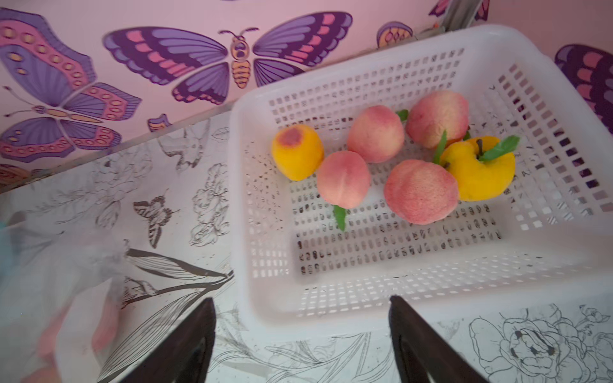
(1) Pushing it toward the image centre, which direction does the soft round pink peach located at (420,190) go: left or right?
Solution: Left.
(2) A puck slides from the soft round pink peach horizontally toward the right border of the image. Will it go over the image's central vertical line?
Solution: No.
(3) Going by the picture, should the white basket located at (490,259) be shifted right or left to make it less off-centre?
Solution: Left.
